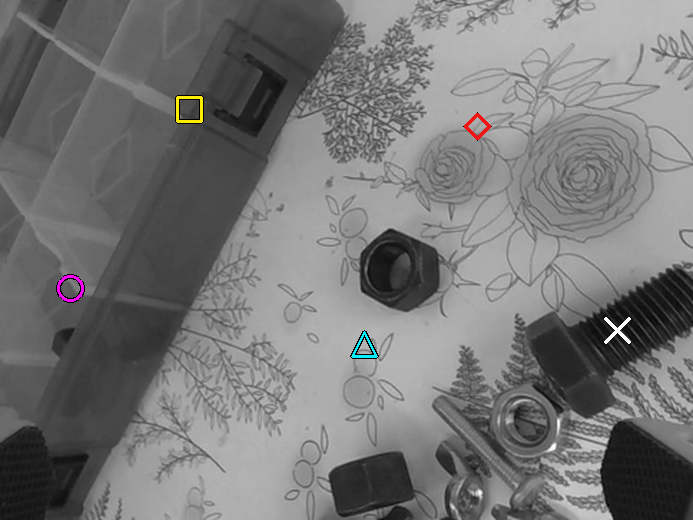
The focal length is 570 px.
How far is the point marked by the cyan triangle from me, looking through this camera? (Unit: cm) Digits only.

19.8

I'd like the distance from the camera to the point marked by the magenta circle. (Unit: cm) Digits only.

27.4

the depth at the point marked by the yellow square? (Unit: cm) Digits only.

20.5

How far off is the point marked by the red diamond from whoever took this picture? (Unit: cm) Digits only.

18.9

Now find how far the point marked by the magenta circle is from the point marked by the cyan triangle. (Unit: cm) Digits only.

16.2

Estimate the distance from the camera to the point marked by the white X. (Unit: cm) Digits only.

14.2

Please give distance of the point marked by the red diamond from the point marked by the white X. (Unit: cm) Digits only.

8.1

